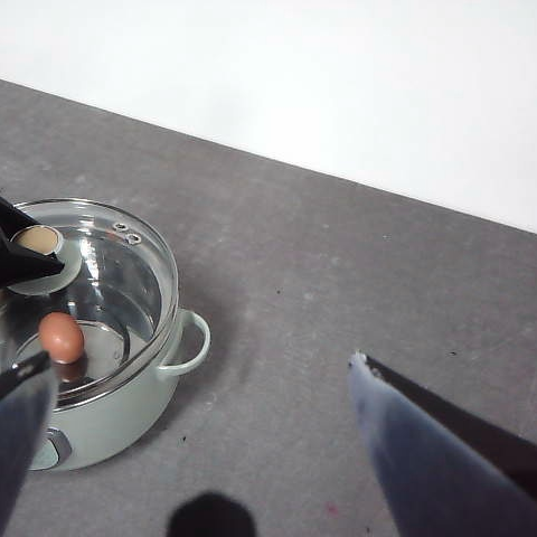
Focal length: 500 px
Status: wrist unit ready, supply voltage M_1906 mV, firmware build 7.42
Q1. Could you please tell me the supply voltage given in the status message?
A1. M_1906 mV

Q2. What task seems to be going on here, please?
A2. A robot seems to be handling the glass lid of a pot with an egg inside, perhaps for cooking.

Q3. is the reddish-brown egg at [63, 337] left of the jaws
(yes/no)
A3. yes

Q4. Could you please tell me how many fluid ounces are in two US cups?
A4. 16 fluid ounces

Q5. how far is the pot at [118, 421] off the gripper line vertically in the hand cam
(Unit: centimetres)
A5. In tool coordinates, the vertical delta from the gripper's pointing axis to the pot at [118, 421] is 21.9 cm down.

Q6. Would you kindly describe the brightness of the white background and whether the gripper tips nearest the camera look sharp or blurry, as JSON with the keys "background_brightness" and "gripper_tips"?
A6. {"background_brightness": "very bright", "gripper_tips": "blurry"}

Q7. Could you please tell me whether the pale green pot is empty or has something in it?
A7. It has something in it

